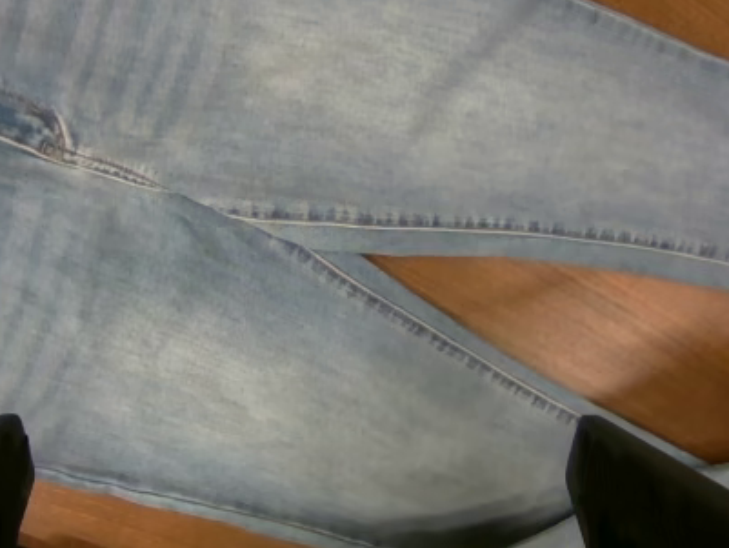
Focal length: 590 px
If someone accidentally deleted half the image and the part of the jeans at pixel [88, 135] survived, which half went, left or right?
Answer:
right
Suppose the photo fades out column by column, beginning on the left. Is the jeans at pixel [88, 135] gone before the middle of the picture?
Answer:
yes
